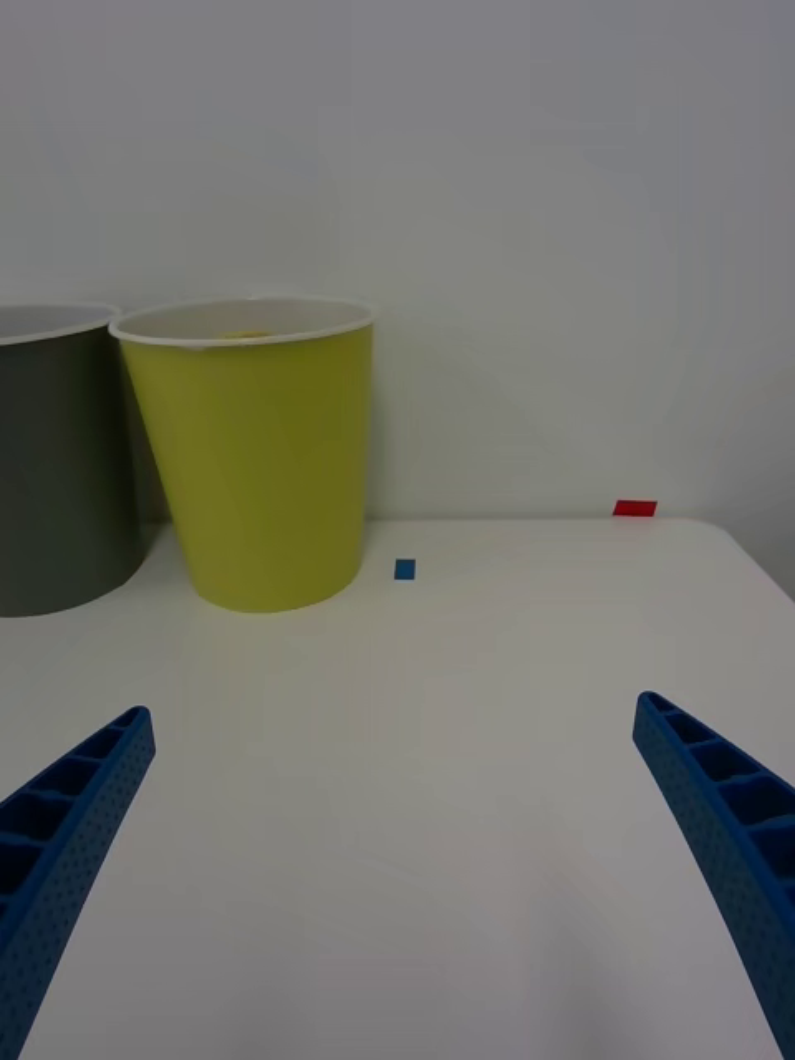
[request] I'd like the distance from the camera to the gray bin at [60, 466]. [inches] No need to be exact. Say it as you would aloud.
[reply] twenty inches
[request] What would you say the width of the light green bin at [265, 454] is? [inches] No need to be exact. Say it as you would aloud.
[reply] seven inches
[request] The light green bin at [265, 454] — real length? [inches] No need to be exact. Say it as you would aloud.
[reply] eleven inches
